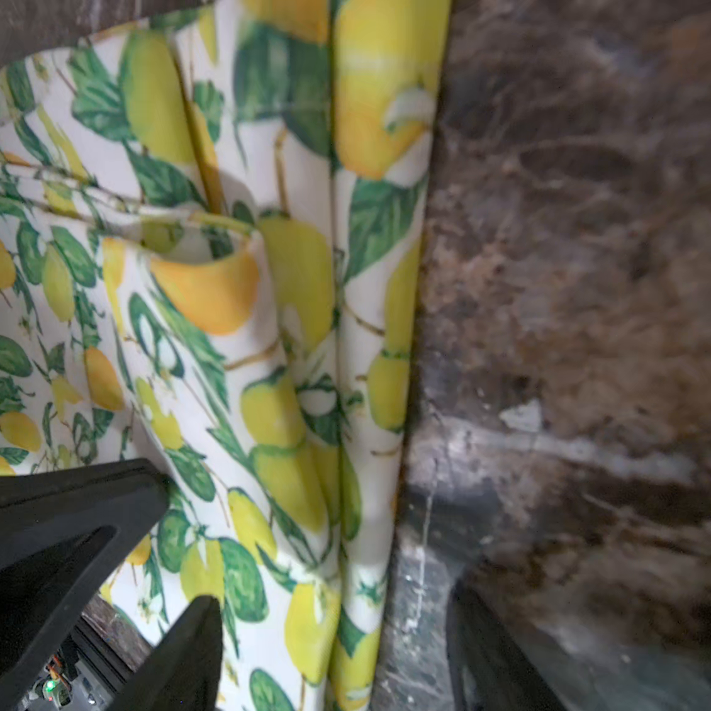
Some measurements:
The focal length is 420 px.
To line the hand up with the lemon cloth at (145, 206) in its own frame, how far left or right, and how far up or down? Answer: Left 1.7in, then up 3.0in.
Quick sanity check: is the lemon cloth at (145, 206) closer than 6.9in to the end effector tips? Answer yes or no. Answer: Yes.
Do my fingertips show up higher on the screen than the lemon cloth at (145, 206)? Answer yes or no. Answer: No.
